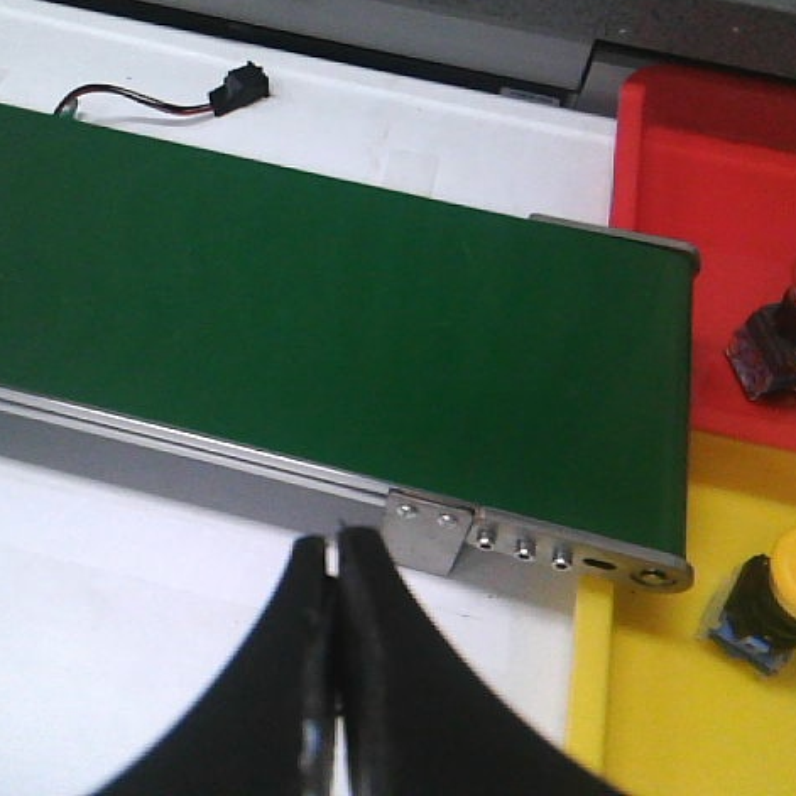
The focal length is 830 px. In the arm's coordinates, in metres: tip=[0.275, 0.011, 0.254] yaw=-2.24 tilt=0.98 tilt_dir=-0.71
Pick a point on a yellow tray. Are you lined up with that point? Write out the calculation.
Yellow tray: at (673, 714)
Going straight down, the gripper lands: below the image
Offset right in the image ≈ 0.144 m
Offset up in the image ≈ 0.041 m
Image right, in the arm's axes = (cos(yaw), sin(yaw)) = (cos(-2.24), sin(-2.24)) = (-0.620, -0.784)
Image up, in the arm's axes = (-sin(yaw), cos(yaw)) = (0.784, -0.620)
Move = offset right · image right + offset up · image up = 0.144 · (-0.620, -0.784) + 0.041 · (0.784, -0.620) = (-0.057, -0.138) m
Target = tip + move = (0.275, 0.011) + (-0.057, -0.138) = (0.218, -0.127) m
Distance to move = √((-0.057)² + (-0.138)²) = 0.149 m
Lined up (within 0.02 m)? 0.149 ≥ 0.02, so no
